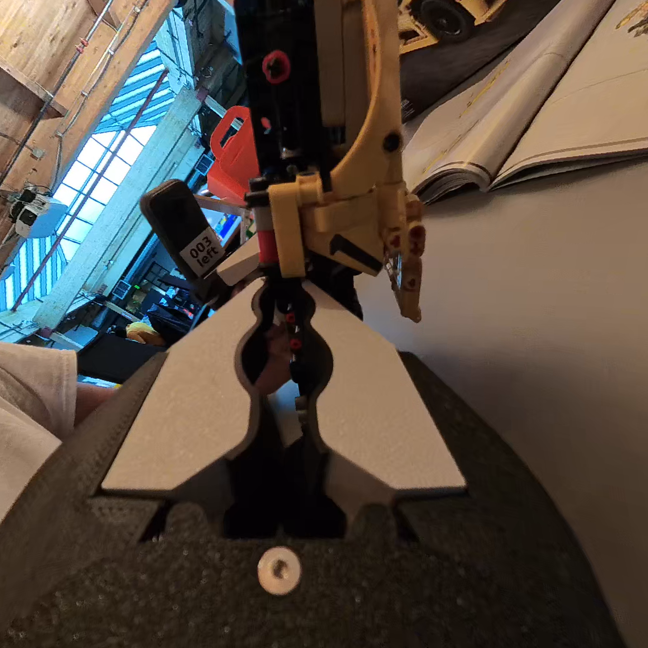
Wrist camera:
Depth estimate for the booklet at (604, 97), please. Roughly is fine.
238 millimeters
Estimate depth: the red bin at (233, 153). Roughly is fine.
1065 millimeters
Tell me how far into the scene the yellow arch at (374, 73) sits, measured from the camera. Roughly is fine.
105 millimeters
